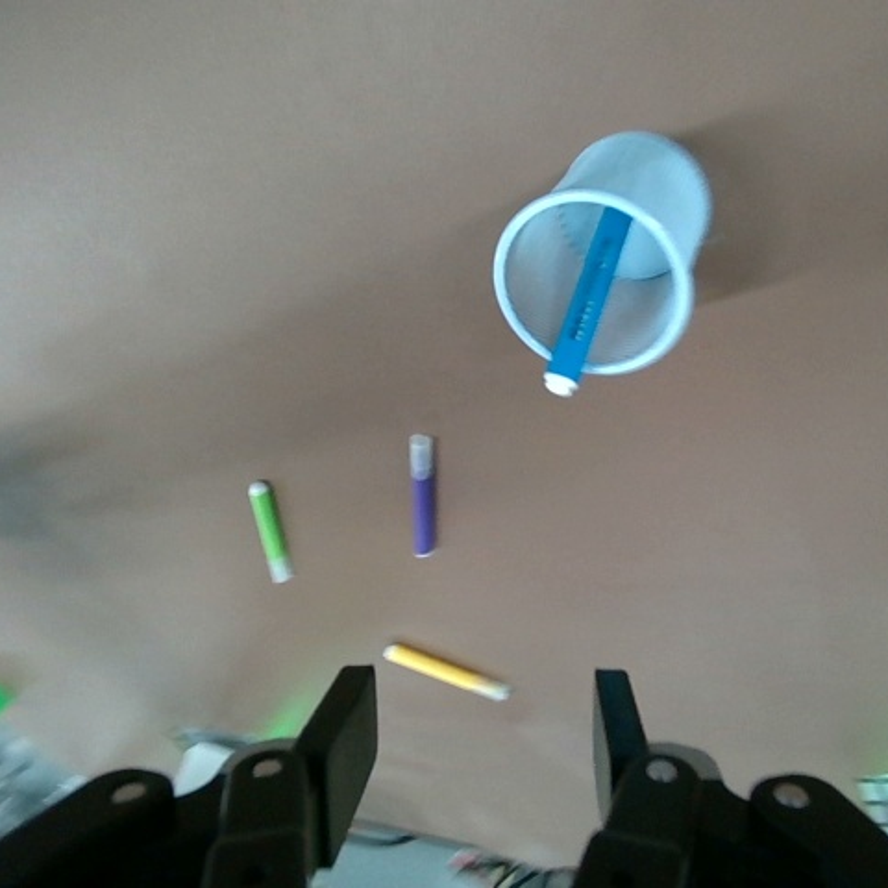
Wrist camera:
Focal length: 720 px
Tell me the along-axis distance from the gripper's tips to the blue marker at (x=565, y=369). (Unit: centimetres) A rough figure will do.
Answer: 18 centimetres
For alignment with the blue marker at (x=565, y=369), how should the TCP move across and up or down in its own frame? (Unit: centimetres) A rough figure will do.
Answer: 3 centimetres right and 8 centimetres up
